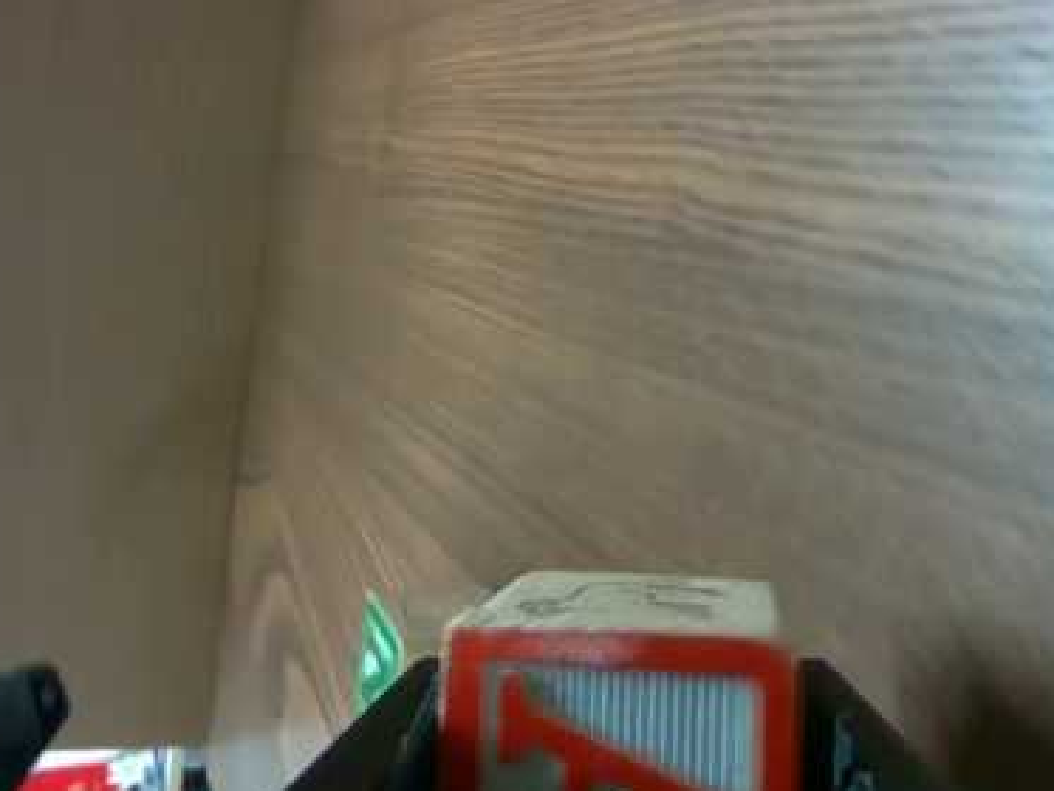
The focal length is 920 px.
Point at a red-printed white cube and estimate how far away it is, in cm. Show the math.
Pixel: (617, 693)
Edge pixels: (442, 724), (792, 724)
Apparent span = 792 - 442 = 350 px
Physical span ≈ 3.0 cm
Depth = focal length × physical span / apparent span = 920 × 3.0 / 350 = 7.9 cm
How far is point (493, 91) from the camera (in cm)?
24.8
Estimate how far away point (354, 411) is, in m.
0.341
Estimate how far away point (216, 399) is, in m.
0.560
